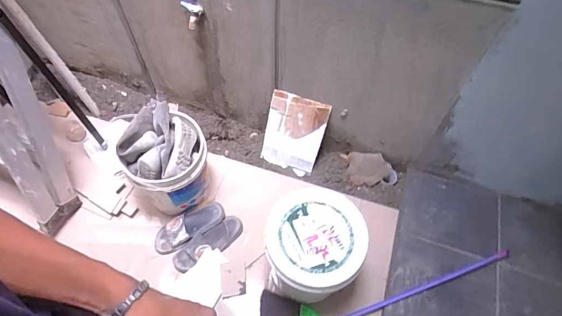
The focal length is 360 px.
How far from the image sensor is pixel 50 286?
0.34m

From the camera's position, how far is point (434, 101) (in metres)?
1.24

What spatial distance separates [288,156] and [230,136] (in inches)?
11.97

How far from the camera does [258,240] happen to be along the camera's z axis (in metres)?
1.41

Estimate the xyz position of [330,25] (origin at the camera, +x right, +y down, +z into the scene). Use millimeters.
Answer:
(155, -414, 1126)

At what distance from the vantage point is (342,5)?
1055mm

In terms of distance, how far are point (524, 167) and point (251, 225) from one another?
1.07 meters

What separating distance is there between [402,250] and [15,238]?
132.2cm

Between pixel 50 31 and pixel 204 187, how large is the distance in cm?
99.2

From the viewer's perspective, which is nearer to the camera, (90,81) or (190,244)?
(190,244)

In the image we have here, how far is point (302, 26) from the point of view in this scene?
1160 mm

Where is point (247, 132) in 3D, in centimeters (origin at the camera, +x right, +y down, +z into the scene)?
(-16.0, -12.2, 171.3)

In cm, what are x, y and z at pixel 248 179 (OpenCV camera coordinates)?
(-14.1, 9.2, 156.5)

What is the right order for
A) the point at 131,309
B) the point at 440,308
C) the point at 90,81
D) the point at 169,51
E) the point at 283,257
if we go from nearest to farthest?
the point at 131,309 < the point at 283,257 < the point at 440,308 < the point at 169,51 < the point at 90,81

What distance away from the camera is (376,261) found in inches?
53.82

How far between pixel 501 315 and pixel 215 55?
1443 millimetres

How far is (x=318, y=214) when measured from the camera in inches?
43.91

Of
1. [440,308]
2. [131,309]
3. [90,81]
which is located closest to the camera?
[131,309]

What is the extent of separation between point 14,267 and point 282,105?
1225 millimetres

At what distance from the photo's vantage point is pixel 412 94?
1247mm

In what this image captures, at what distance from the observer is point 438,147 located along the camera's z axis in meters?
1.41

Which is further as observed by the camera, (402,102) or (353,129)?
(353,129)

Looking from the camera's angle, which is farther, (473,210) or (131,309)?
(473,210)
